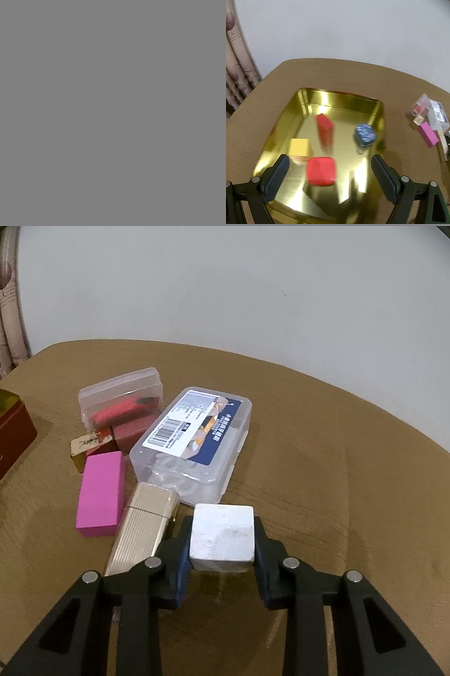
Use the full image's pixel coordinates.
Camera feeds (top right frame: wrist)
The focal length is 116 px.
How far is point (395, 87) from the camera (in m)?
0.316
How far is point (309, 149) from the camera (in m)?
0.194
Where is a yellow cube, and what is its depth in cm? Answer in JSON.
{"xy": [299, 149], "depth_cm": 17.7}
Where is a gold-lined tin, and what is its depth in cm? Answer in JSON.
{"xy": [349, 102], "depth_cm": 25.5}
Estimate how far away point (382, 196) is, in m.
0.156
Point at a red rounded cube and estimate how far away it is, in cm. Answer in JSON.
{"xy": [321, 171], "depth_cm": 16.0}
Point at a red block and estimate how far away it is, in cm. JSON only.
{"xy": [324, 124], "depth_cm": 17.7}
